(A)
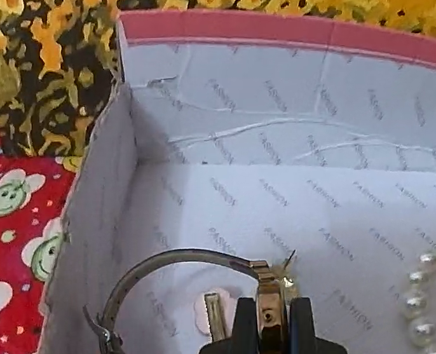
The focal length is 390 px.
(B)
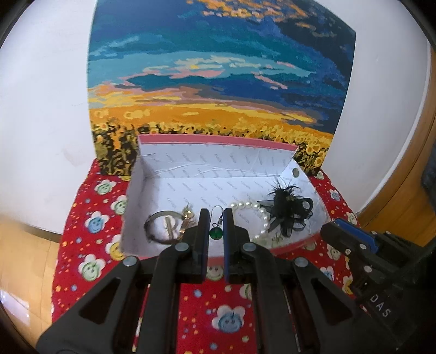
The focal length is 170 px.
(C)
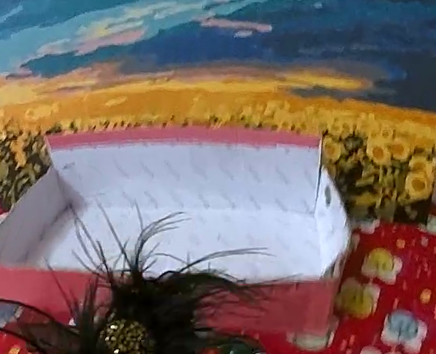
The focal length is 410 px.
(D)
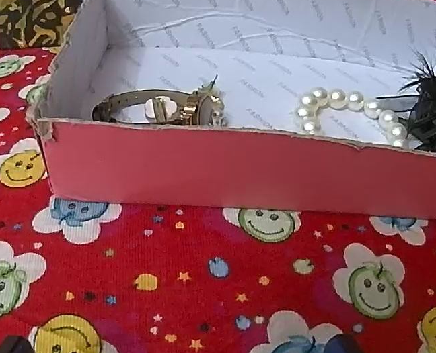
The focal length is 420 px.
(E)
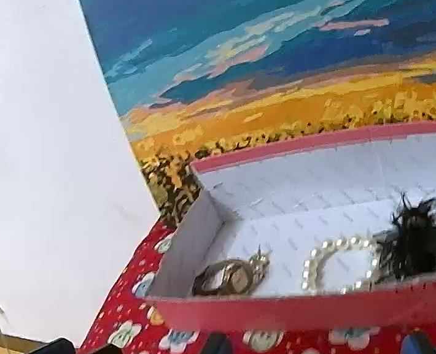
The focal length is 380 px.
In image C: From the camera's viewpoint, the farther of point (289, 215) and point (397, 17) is point (289, 215).
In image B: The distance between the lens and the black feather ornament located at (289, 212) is 22 cm.
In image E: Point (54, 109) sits 57 cm from the camera.
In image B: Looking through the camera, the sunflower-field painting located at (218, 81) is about 22 cm away.
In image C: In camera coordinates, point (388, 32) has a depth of 35 cm.
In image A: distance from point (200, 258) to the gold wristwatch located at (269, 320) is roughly 6 cm
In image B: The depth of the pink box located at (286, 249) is 19 cm.
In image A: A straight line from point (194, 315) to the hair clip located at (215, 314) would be 1 cm long.
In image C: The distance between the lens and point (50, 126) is 42 cm.
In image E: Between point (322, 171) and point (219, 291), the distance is 16 cm.
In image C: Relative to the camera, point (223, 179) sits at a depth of 41 cm.
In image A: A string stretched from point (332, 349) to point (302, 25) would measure 13 cm.
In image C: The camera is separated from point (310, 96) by 38 cm.
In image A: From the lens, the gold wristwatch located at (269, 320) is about 10 cm away.
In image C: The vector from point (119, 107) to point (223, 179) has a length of 12 cm.
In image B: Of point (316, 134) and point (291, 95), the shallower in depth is point (291, 95).
